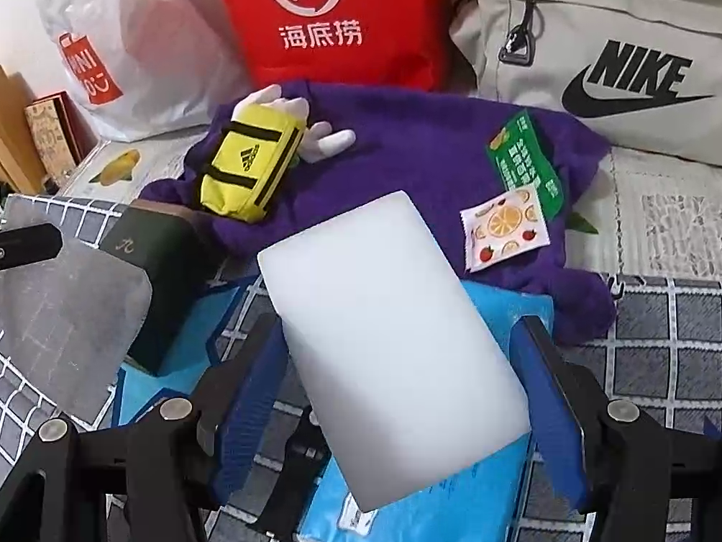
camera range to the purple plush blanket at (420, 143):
41.6 cm.
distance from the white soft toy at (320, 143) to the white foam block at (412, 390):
32.4 cm.
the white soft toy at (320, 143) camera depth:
39.8 cm.
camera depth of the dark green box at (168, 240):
29.4 cm.
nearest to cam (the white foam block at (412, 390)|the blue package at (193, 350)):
The white foam block.
